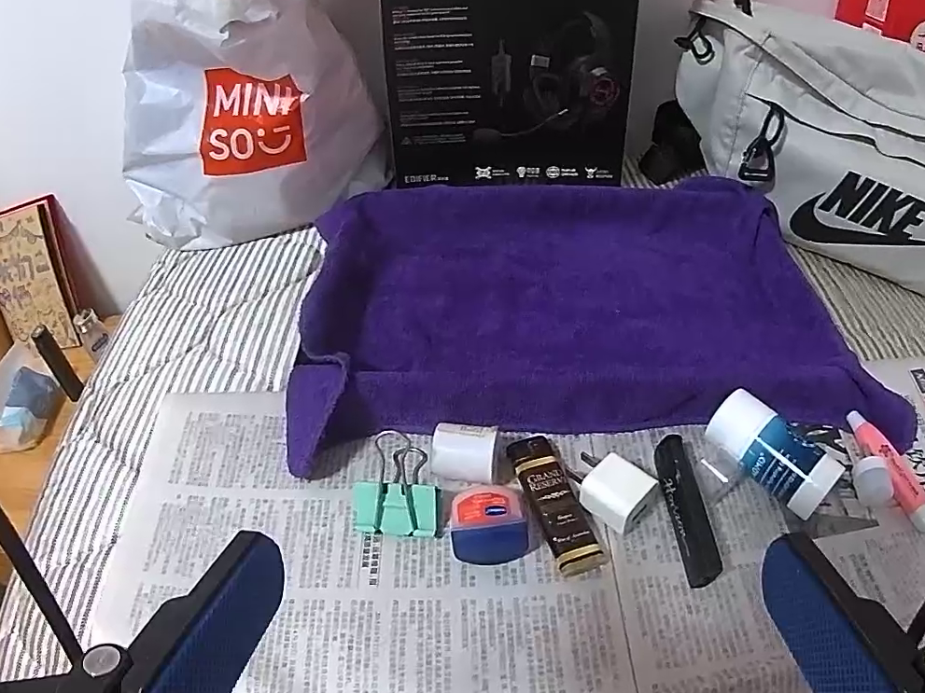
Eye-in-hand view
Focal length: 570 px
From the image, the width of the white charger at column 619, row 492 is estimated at three centimetres.
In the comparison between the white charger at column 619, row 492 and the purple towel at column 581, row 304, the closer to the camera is the white charger.
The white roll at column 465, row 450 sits twenty-eight centimetres from the camera.
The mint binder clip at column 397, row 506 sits twenty-seven centimetres from the camera.
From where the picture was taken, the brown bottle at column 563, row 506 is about twenty-eight centimetres away.
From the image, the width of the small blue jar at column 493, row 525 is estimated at four centimetres.
